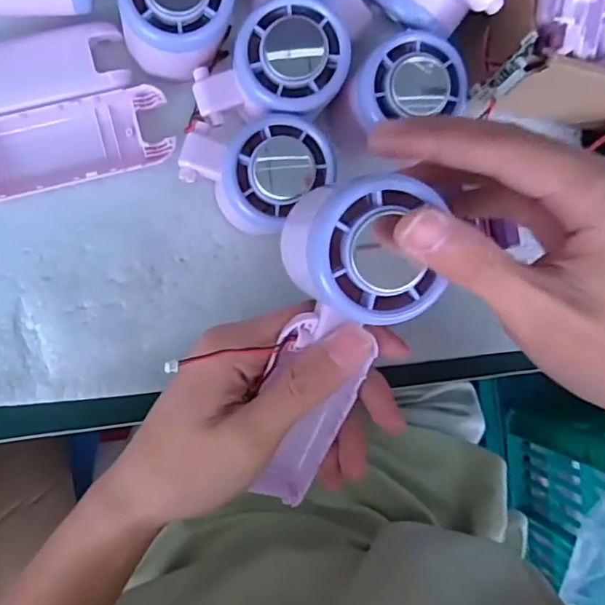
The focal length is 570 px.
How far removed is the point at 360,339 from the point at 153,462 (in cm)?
10.2

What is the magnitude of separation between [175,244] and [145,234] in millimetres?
18

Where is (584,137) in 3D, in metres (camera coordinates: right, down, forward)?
(0.164, -0.100, 0.382)

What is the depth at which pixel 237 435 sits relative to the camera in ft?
0.754

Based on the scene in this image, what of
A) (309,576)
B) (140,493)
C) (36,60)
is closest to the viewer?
(140,493)

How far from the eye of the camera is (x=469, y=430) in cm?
51.3

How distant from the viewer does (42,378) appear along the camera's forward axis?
30.5 cm

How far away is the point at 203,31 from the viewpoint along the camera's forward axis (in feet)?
0.896

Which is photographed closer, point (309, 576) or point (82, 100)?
point (82, 100)

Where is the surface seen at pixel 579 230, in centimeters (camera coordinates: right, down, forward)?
(9.3, -2.5, 22.2)

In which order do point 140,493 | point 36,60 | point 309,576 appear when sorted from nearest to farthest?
point 140,493, point 36,60, point 309,576

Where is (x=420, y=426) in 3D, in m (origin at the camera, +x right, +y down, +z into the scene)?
(0.088, 0.100, 0.487)

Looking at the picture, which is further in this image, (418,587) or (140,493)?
(418,587)

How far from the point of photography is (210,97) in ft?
0.962

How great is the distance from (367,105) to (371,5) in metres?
0.064

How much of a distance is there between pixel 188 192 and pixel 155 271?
0.048m

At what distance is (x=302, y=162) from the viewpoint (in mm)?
281

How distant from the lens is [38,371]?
12.04 inches

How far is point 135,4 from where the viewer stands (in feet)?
0.858

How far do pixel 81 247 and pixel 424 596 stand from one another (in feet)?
0.839

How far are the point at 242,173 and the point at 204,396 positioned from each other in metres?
0.110

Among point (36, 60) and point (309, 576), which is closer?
point (36, 60)

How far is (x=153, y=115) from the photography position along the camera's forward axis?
321mm
